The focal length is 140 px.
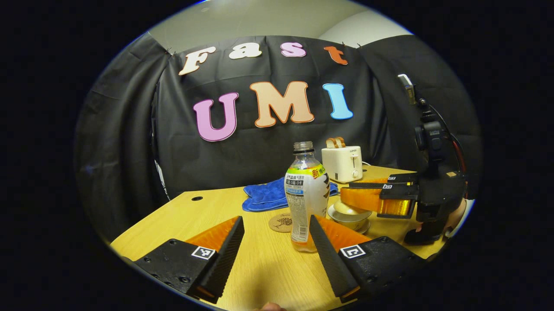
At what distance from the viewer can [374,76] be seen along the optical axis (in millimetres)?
742

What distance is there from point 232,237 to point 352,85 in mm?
1124

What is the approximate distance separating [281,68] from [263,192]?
849 mm

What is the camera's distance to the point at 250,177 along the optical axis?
2.456 feet

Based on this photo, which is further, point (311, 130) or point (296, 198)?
point (311, 130)

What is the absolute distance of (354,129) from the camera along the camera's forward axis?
30.32 inches

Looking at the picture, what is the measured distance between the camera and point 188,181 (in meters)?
0.67

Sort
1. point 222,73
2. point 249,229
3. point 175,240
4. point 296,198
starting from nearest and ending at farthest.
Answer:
point 175,240 → point 296,198 → point 249,229 → point 222,73

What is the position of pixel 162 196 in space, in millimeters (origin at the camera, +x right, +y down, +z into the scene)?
(-678, 262, 588)

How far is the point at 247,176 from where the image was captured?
74.5 cm

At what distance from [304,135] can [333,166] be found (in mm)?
299

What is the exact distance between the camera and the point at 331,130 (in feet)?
2.57

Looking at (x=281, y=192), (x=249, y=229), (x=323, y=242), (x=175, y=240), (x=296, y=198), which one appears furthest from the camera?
(x=281, y=192)

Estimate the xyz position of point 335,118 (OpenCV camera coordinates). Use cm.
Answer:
(36.4, -27.7, 77.5)

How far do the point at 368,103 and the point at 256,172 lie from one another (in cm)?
94.1

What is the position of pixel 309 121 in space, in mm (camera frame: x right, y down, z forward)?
(196, -250, 790)

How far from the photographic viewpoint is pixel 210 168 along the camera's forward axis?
702 mm

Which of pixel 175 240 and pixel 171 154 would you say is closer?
pixel 175 240

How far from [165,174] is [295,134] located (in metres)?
0.82

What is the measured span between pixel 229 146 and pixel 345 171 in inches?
23.24

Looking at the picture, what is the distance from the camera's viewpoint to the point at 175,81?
593 mm

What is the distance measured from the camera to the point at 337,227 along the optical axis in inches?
4.09
